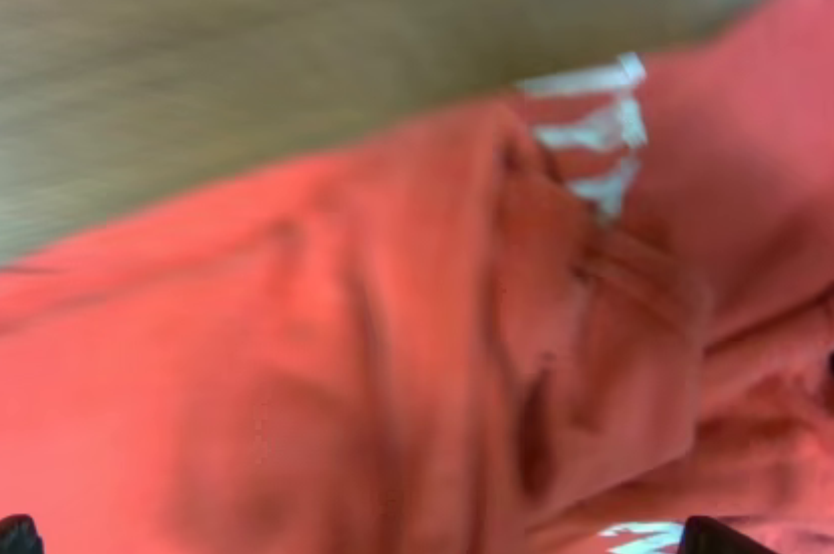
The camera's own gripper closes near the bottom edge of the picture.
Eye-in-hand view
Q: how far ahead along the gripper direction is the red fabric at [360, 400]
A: That'd be 8.2 cm.
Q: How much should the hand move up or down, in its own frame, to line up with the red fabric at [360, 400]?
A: Move 2.8 cm down.
